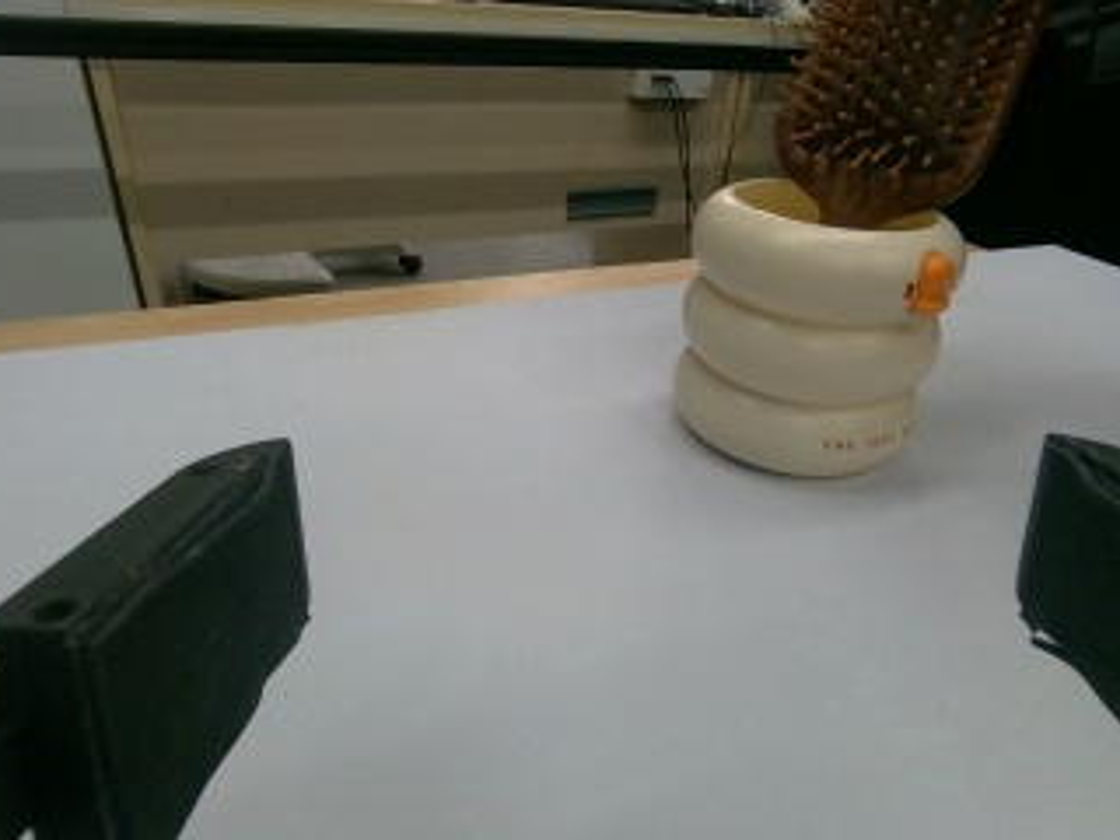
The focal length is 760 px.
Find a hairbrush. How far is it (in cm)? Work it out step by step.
Location: (904, 85)
Opposite edges: (782, 113), (1006, 113)
Size in the image = 1006 - 782 = 224 px
Real size ~ 8.0 cm
Distance = focal length * real size / size in the image = 760 * 8.0 / 224 = 27.1 cm
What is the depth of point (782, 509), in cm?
28.4
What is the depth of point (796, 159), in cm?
30.3
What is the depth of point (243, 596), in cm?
7.7
